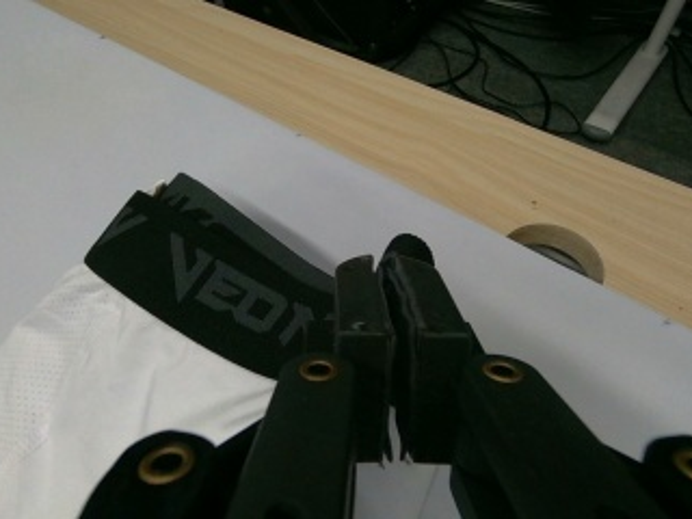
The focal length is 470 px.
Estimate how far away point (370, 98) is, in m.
0.313
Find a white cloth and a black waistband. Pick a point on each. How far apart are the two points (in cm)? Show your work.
White cloth: pixel (94, 379), depth ≈ 19.5 cm
Black waistband: pixel (184, 254), depth ≈ 17.4 cm
Offset in the image plane ≈ 6.9 cm
Depth offset = 19.5 − 17.4 = 2.1 cm
Total distance = √(offset in the image plane² + depth offset²) = √(6.9² + 2.1²) = 7.2 cm
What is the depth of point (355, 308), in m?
0.086
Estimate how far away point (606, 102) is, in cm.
115.4
